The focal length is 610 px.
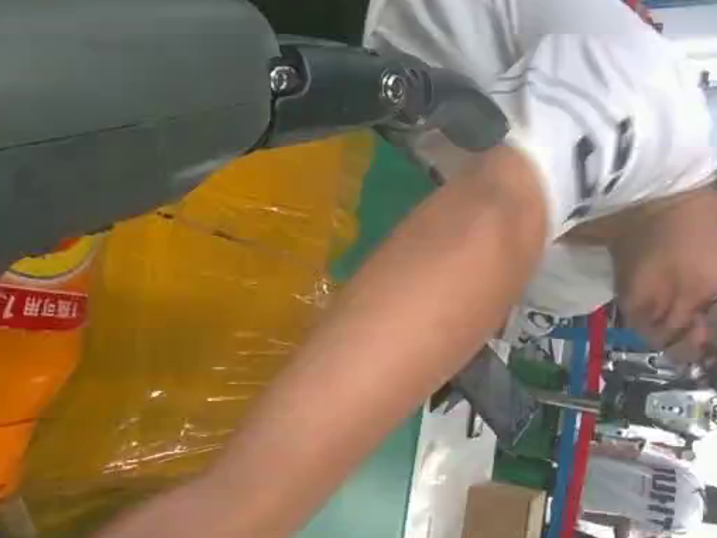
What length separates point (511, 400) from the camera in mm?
935

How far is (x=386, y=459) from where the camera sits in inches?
27.82

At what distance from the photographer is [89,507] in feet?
1.05

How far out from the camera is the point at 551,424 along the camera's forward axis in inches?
82.58
